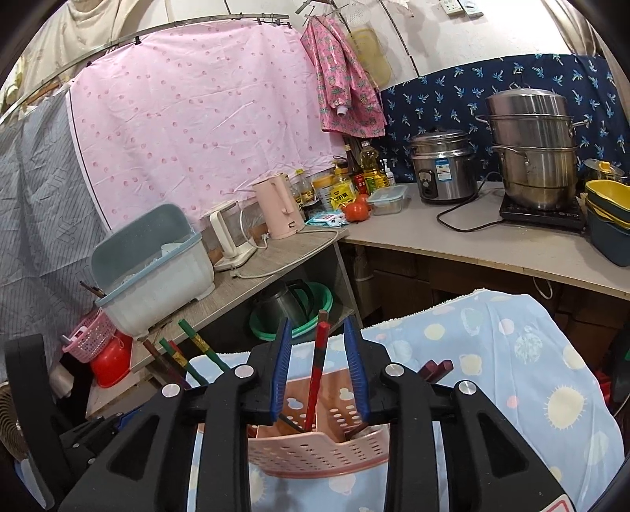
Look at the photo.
The z-distance from the camera to pixel (293, 382) is 0.227 meters.
In the depth comparison of pixel (321, 156) and pixel (346, 446), the closer one is pixel (346, 446).
Between pixel (464, 410) and pixel (121, 360), the one lying at greater depth is pixel (121, 360).
